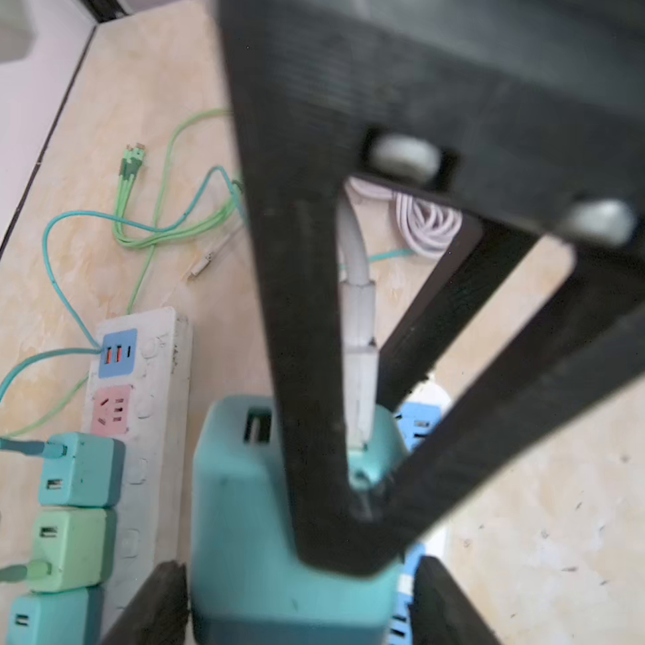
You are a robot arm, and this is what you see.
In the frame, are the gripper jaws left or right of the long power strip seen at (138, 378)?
right
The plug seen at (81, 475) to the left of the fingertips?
yep
